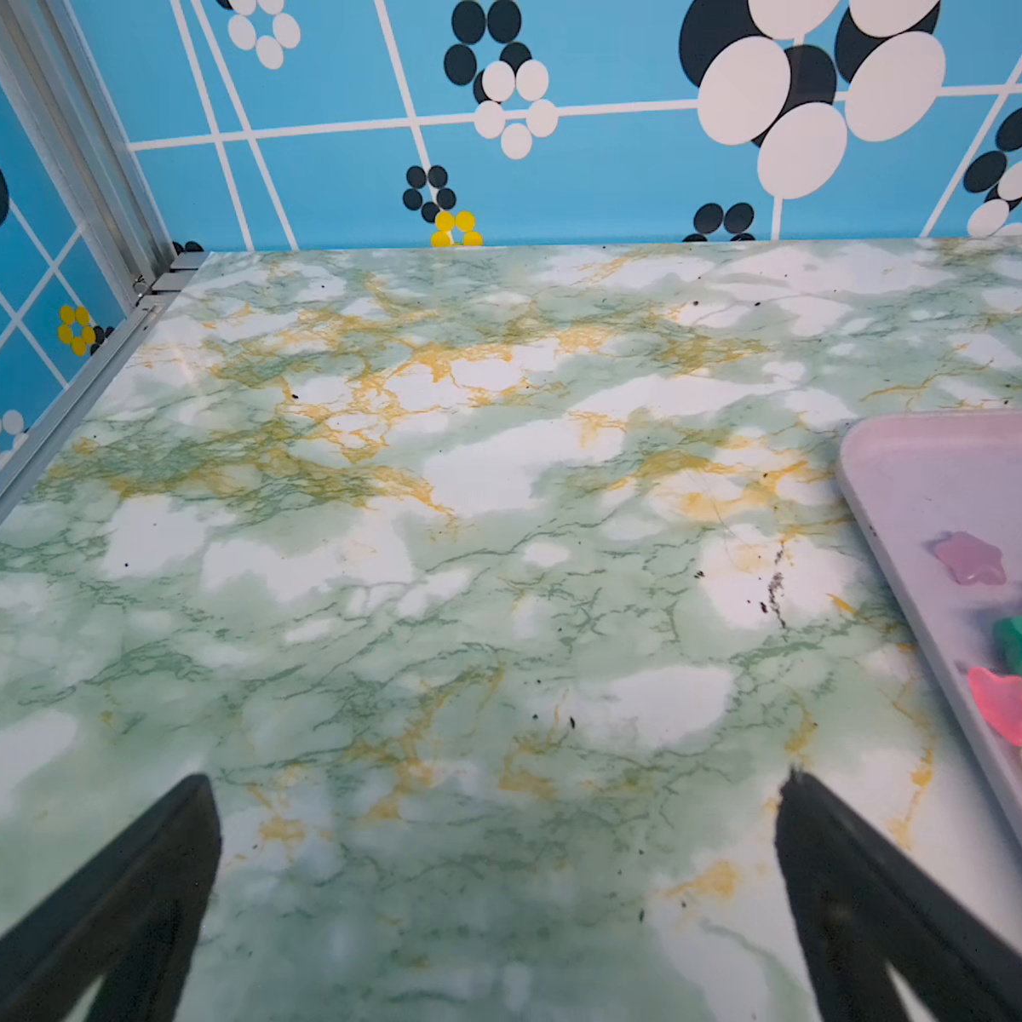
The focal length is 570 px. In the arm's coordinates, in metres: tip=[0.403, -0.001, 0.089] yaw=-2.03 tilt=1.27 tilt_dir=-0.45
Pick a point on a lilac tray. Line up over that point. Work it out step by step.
Lilac tray: pixel (988, 473)
Going straight down, the gripper lands at: (497, 915)
Gap right in the picture ≈ 0.209 m
Gap up in the picture ≈ 0.140 m
Picture right, in the arm's axes = (cos(yaw), sin(yaw)) = (cos(-2.03), sin(-2.03)) = (-0.443, -0.896)
Picture up, in the arm's axes = (-sin(yaw), cos(yaw)) = (0.896, -0.443)
Move = gap right × picture right + gap up × picture up = 0.209 × (-0.443, -0.896) + 0.140 × (0.896, -0.443) = (0.033, -0.249) m
Goal = tip + move = (0.403, -0.001) + (0.033, -0.249) = (0.436, -0.250) m
Distance to move = √(0.033² + (-0.249)²) = 0.251 m
Lined up before the move (within 0.02 m)? 0.251 ≥ 0.02, so no
